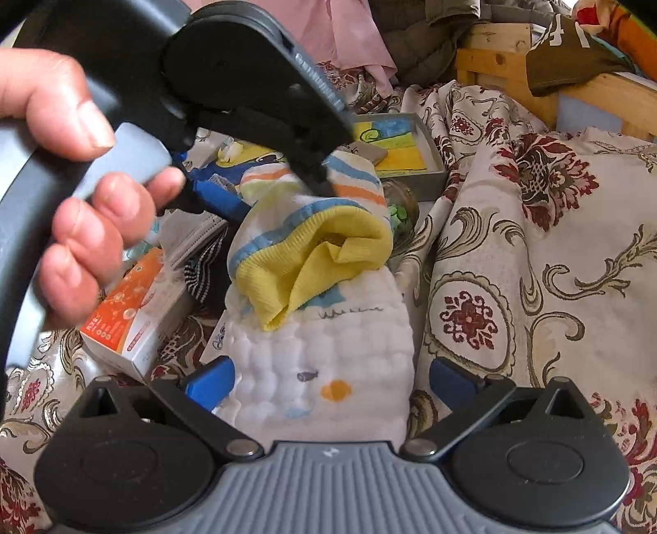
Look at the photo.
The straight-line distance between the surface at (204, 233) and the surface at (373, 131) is 35.5 cm.
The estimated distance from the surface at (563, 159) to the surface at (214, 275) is 32.3 cm.
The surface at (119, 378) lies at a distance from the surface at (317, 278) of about 19.1 cm.
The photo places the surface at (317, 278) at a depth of 16.9 cm.
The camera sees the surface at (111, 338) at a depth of 19.1 cm.
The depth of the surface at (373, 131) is 45.5 cm.
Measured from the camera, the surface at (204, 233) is 22.8 cm away.
